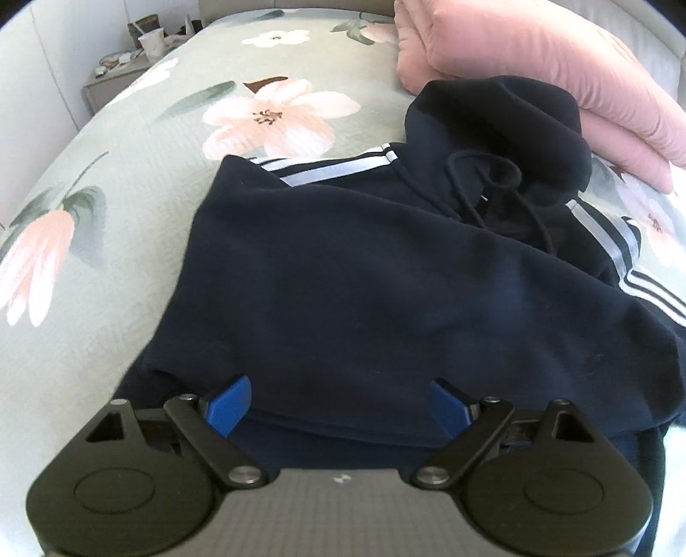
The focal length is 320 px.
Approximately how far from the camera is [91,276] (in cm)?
22.9

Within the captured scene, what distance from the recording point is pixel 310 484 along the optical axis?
2.25 inches

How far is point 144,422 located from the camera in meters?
0.08

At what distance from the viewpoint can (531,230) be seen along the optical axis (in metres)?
0.24

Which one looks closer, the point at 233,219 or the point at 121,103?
the point at 233,219

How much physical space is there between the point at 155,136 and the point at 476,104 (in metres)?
0.38

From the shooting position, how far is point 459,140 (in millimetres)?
295

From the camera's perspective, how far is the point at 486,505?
48 mm

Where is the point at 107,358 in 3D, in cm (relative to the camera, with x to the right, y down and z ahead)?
(-17.7, 4.3, 19.9)

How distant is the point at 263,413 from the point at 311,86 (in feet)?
1.37

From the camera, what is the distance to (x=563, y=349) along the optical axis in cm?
20.6

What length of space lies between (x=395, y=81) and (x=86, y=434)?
526mm

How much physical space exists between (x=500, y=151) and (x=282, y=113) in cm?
25.6

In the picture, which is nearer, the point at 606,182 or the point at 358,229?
the point at 358,229

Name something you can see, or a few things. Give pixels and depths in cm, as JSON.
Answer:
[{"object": "bed", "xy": [129, 206], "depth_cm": 26.6}, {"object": "pink blanket", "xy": [536, 69], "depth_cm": 27.4}]

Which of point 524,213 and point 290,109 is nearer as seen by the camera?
point 524,213

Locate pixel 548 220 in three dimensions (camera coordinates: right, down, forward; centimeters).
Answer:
(18.1, -7.1, 23.2)

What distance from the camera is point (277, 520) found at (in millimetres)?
47
